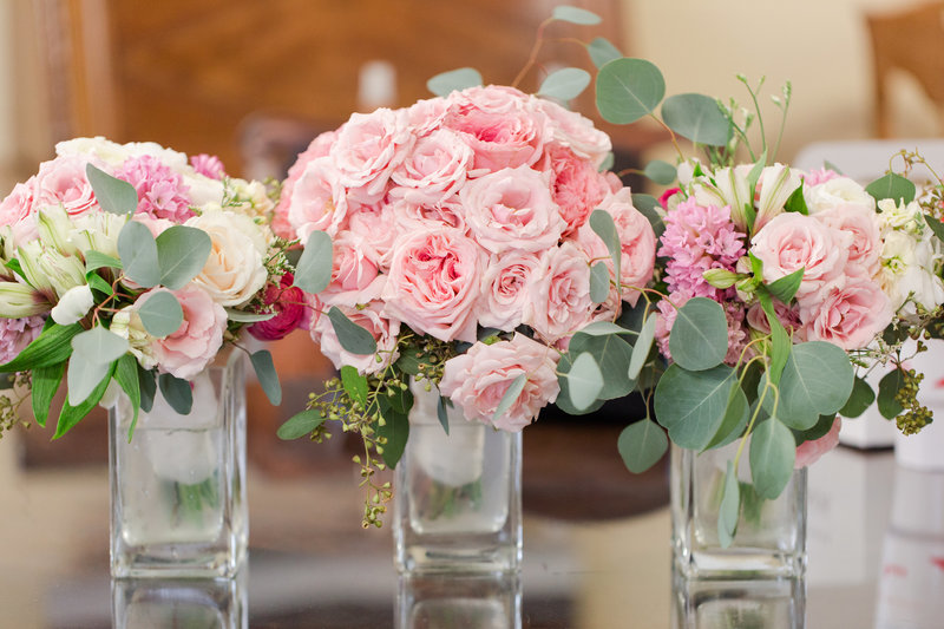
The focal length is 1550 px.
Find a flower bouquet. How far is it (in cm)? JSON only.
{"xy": [457, 286], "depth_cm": 104.2}
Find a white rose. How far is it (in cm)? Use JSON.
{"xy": [231, 256], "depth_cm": 105.8}
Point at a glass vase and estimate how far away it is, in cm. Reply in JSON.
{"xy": [182, 482], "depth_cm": 115.8}
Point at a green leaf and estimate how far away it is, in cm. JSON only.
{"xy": [814, 384], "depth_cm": 100.8}
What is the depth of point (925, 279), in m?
1.071
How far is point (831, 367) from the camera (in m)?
1.005
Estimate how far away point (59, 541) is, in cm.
125.1
